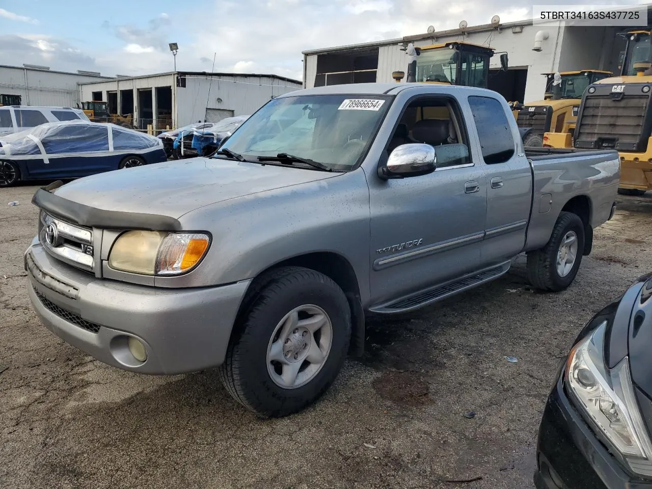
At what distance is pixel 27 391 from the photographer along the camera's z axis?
9.91ft

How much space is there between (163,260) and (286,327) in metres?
0.76

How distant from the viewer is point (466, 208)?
12.2 ft

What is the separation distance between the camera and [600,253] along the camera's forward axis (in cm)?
687

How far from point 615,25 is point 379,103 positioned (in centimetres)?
2121

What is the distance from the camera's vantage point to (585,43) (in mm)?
20516

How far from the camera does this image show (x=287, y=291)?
102 inches

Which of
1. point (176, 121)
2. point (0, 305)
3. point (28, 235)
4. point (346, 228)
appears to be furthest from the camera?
point (176, 121)

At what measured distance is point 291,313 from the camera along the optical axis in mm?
2680

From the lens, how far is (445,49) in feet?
42.5

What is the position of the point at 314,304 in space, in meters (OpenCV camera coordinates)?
(-0.06, 0.32, 2.75)

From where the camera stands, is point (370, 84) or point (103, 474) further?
point (370, 84)

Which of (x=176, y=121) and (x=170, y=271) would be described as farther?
(x=176, y=121)

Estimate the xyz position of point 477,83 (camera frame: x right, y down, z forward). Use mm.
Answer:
(3969, -4224, 13344)

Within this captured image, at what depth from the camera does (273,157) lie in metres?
3.42

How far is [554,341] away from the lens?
3.97 m

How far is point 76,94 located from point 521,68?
4374 cm

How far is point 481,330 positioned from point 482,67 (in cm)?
1099

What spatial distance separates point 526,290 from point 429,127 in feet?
7.65

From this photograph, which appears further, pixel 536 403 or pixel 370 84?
pixel 370 84

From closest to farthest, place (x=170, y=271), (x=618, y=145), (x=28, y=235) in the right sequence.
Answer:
(x=170, y=271) → (x=28, y=235) → (x=618, y=145)

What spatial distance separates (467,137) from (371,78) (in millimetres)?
26021

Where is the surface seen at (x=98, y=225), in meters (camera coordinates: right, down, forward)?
(-1.10, -0.09, 2.45)
